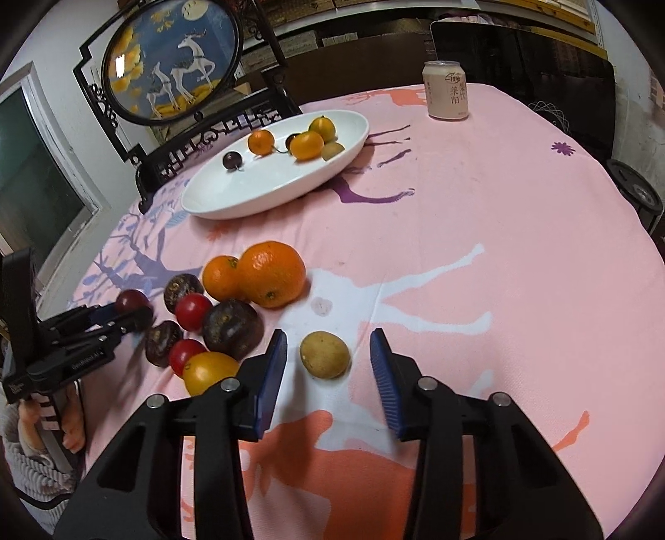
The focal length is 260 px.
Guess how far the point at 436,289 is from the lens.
14.7 centimetres or so.
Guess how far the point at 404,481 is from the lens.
8.5 centimetres or so.
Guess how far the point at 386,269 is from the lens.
16.8 centimetres or so.
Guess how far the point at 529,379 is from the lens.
9.3 centimetres or so.
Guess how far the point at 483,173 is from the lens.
19.8 centimetres or so.
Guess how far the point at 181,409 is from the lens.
6.7 centimetres or so.
